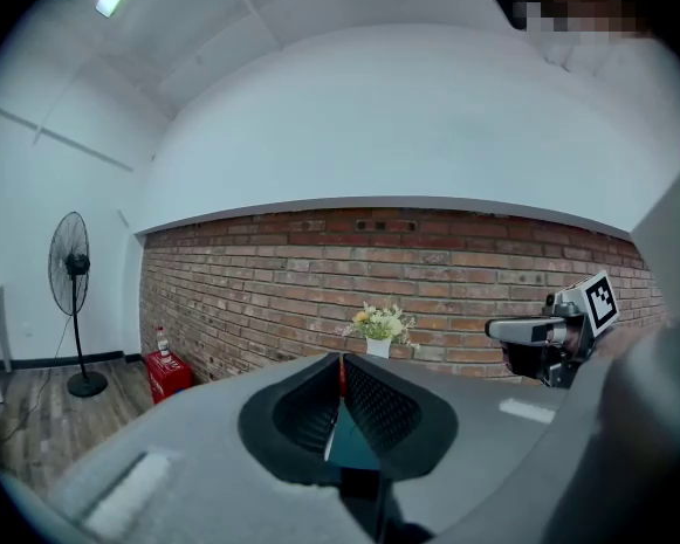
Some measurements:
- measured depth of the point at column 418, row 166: 0.499 metres
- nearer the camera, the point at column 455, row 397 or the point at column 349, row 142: the point at column 455, row 397
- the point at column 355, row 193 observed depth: 0.550 metres
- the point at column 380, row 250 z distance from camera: 0.655 metres
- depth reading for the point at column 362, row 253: 0.674 metres
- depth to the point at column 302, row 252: 0.744 metres
